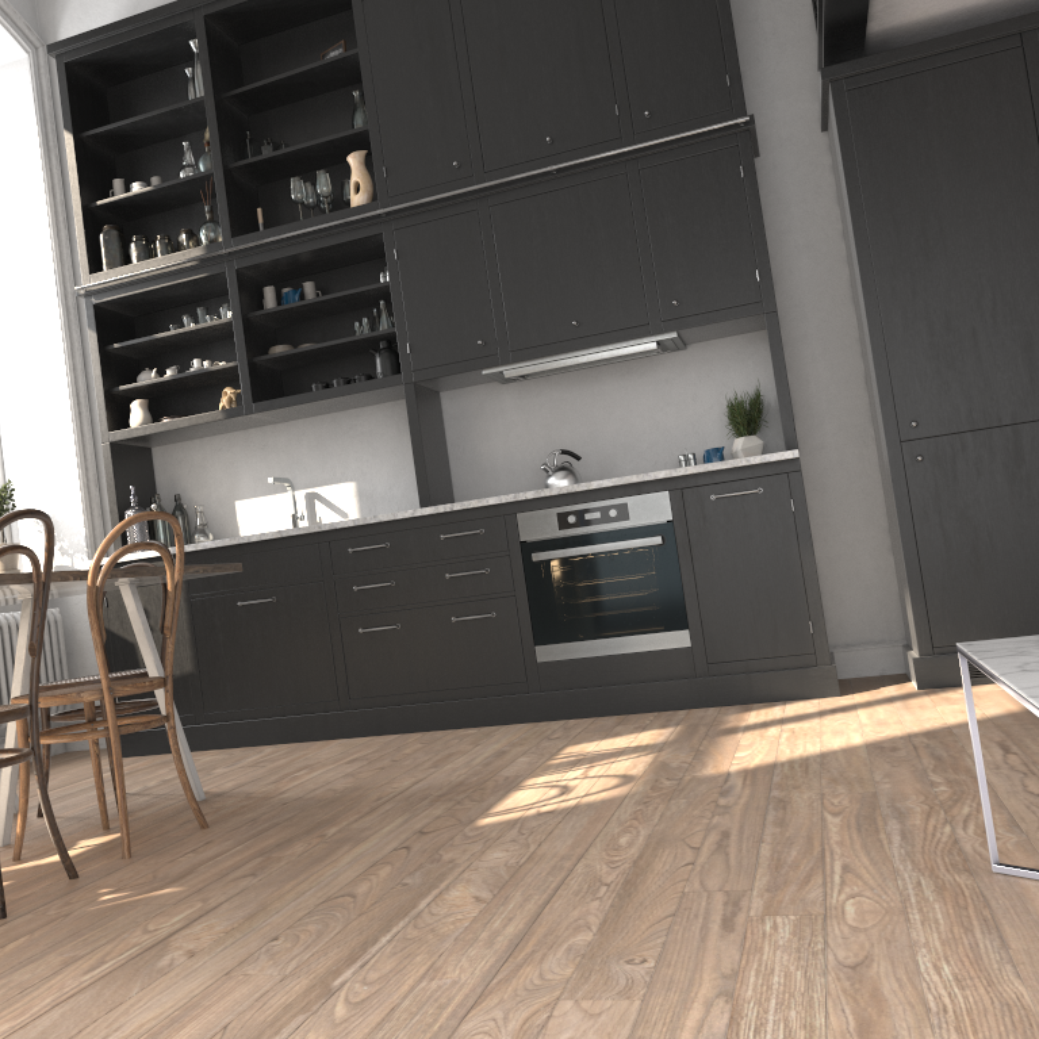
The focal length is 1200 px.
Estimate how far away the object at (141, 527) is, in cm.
593.2
